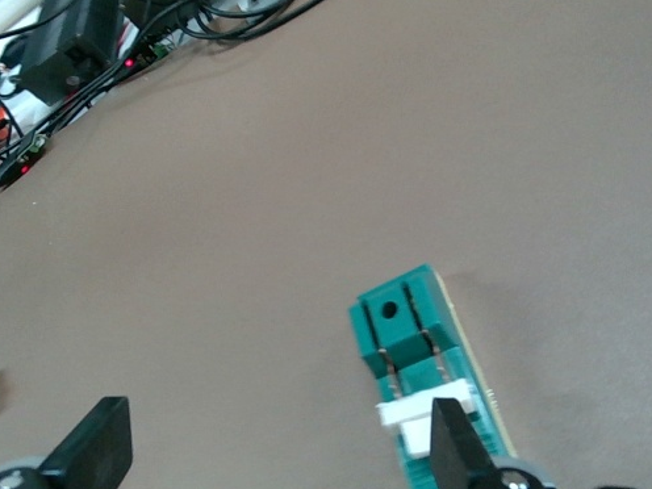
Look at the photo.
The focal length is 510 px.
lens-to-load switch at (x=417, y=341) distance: 9.1 inches
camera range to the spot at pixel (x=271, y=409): 11.9 inches
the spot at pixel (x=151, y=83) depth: 22.5 inches
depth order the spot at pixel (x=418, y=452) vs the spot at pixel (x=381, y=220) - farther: the spot at pixel (x=381, y=220)
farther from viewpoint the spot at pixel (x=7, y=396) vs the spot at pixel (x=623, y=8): the spot at pixel (x=7, y=396)
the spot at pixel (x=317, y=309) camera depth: 12.6 inches
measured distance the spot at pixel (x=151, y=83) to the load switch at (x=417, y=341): 18.7 inches
